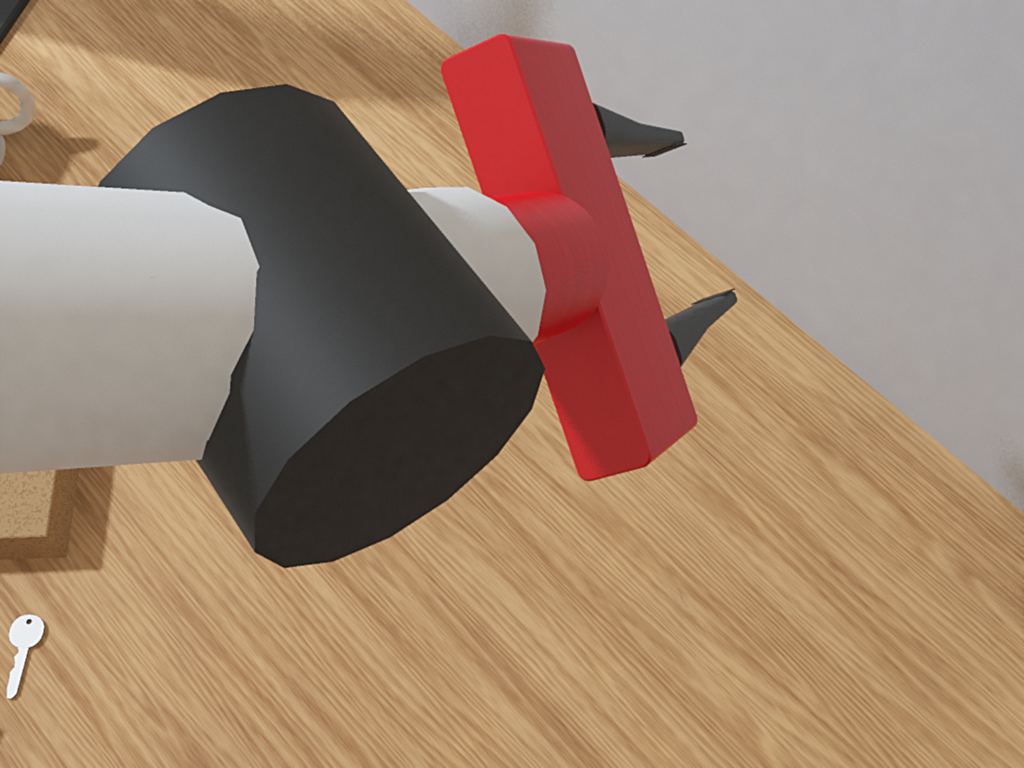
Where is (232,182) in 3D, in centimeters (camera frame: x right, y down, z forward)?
(-5.7, -4.1, 24.6)

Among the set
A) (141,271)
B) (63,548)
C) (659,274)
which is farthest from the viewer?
(659,274)

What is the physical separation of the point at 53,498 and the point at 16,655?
0.313 ft

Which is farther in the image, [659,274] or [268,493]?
[659,274]

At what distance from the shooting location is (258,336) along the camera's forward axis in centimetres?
23.3

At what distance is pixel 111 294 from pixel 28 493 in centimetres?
56.9

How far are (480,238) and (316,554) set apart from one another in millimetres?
87

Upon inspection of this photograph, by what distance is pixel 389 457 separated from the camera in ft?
0.826

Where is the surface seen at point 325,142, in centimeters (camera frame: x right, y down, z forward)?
(-4.0, -5.2, 25.9)

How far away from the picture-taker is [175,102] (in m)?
0.929

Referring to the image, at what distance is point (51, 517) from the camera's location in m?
0.733

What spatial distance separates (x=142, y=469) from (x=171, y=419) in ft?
1.908

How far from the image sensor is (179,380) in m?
0.228

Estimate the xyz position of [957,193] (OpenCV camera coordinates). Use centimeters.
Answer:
(23.3, -10.0, 63.2)

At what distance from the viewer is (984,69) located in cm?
56.7

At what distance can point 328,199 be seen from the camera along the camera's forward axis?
247mm

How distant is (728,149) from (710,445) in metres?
0.190

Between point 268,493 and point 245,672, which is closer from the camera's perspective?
point 268,493

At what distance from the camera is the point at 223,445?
9.37 inches

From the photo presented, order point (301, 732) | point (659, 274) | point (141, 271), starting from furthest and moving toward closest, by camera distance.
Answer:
point (659, 274) → point (301, 732) → point (141, 271)

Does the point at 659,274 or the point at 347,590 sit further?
the point at 659,274

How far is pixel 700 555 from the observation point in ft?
2.476

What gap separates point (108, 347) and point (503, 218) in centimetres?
12.6
